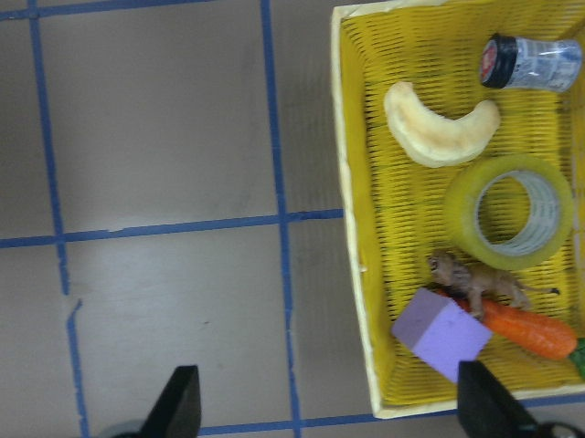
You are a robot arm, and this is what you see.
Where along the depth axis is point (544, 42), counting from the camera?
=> Roughly 39.6cm
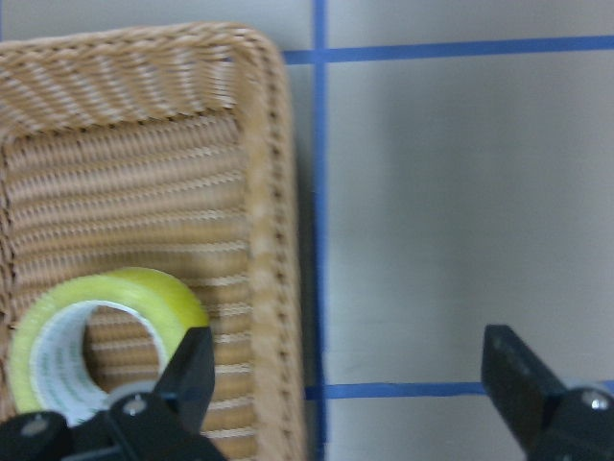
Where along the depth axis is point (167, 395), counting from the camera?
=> Roughly 10.8cm
